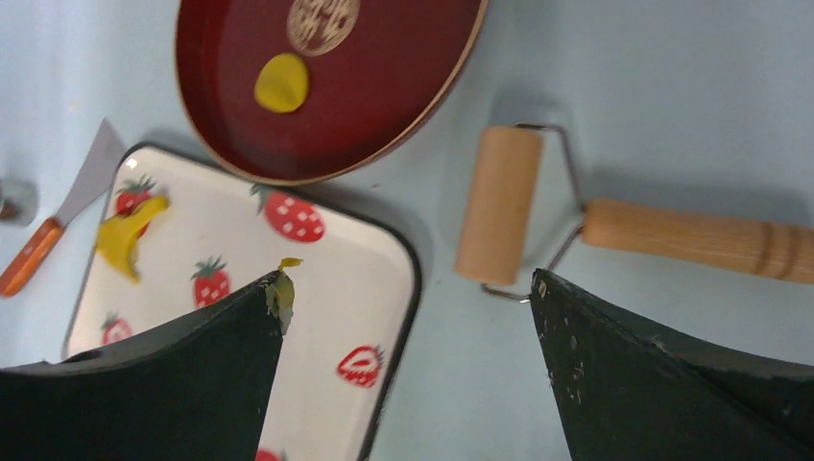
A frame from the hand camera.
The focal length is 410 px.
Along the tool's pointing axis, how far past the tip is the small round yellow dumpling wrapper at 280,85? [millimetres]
About 244 mm
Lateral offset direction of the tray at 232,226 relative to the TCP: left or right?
Left
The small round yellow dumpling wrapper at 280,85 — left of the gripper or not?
Yes
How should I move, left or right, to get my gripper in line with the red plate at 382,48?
Left
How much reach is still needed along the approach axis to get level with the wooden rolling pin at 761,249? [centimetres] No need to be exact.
About 4 cm
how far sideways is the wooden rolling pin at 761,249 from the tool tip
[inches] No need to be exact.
7 in right
